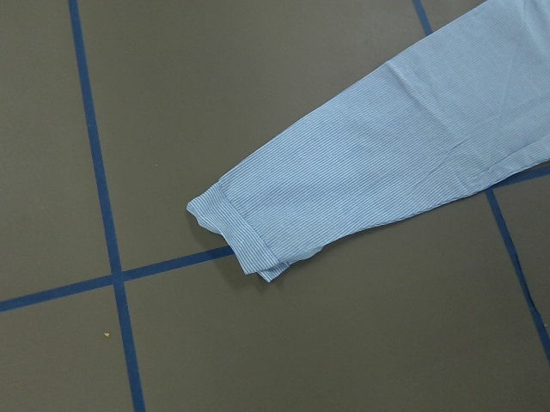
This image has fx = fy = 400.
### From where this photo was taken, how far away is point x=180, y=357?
0.377 m

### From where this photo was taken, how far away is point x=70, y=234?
0.396 m

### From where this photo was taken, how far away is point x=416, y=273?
0.411 m

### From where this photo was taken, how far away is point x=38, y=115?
0.423 m

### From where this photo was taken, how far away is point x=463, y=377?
0.390 m

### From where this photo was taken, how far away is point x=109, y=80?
0.438 m

